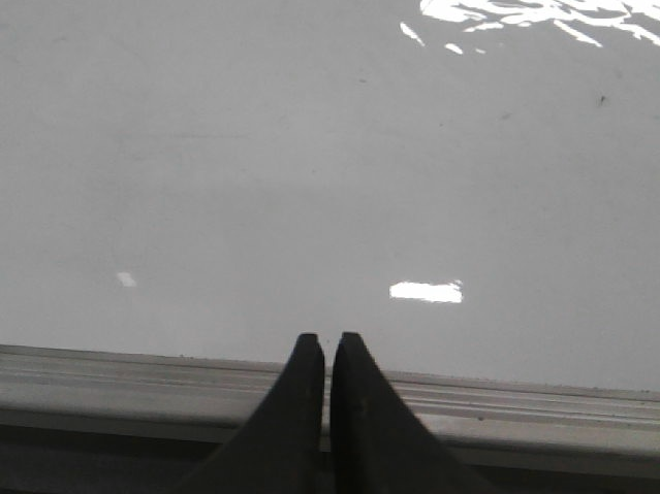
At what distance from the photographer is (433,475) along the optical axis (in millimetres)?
66

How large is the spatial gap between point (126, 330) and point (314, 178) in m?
0.082

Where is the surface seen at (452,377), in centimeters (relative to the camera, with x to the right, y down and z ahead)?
(4.0, 4.3, 16.9)

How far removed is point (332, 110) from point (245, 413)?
0.339 ft

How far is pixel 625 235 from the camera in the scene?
0.541 ft

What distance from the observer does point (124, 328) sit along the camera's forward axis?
0.176m

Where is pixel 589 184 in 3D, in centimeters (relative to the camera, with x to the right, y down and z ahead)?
(8.4, -2.1, 16.6)

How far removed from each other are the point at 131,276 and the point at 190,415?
5.1cm

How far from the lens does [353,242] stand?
0.171 metres

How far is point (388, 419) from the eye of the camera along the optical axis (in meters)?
0.080

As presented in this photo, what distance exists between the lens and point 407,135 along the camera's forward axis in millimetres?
172

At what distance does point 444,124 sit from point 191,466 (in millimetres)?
140

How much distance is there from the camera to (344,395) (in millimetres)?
89

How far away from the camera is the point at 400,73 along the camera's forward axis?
0.569 feet

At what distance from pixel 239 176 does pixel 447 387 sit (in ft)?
0.324

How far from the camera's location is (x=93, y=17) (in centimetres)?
17.7

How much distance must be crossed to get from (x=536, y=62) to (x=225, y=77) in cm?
10.6

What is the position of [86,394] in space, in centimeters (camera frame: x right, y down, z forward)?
(-7.9, 4.8, 16.9)
